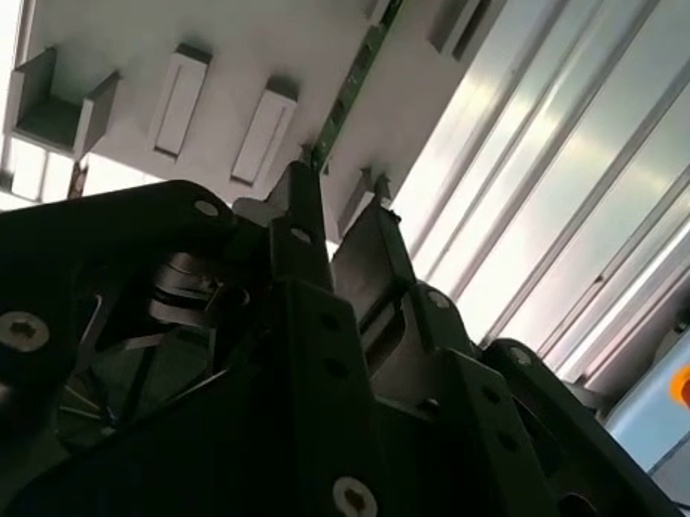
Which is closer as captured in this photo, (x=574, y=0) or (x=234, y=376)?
(x=234, y=376)

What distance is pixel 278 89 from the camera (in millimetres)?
297

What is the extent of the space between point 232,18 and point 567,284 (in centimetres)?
25.6

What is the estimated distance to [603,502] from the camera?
99 mm

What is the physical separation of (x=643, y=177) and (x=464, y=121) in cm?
10.9

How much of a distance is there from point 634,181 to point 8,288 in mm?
345

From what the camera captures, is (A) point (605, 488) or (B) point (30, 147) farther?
(B) point (30, 147)

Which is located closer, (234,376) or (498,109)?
(234,376)

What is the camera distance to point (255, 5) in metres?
0.275

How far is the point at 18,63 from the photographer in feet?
0.954

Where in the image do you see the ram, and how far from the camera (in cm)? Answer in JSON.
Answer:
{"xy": [356, 61], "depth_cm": 29.0}

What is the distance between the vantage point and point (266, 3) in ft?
0.901

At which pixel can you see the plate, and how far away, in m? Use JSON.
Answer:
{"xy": [223, 28], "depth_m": 0.280}

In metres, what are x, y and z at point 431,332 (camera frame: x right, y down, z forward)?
(0.016, 0.014, 0.114)

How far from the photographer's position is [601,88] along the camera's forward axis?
0.314 meters

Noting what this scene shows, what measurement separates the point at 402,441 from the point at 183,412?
0.032 metres

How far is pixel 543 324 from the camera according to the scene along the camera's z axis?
15.73 inches

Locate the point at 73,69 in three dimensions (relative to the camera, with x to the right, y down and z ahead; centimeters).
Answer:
(-13.8, -9.7, 28.7)

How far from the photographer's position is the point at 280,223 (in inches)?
4.70
